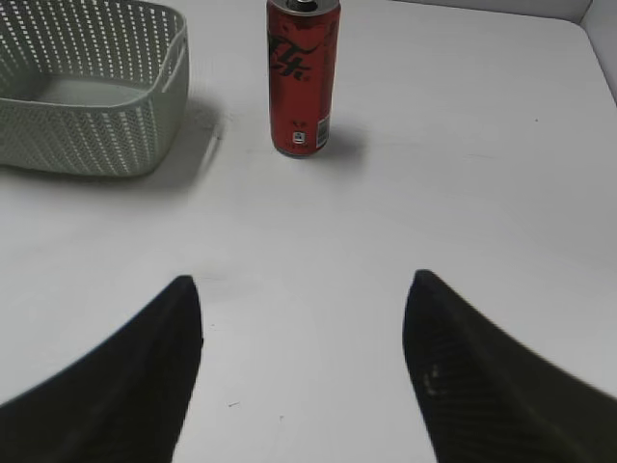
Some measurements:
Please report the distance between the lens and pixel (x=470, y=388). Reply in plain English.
Approximately 8.2 cm.
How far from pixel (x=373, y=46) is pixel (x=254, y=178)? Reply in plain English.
Roughly 24.5 cm.
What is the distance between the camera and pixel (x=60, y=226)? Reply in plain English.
I'd estimate 37.5 cm.
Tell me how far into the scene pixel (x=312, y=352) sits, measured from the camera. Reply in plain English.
Around 31.9 cm.
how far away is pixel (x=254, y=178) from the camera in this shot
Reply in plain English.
The camera is 41.6 cm from pixel (x=254, y=178).
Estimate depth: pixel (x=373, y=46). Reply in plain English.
Depth: 55.1 cm.
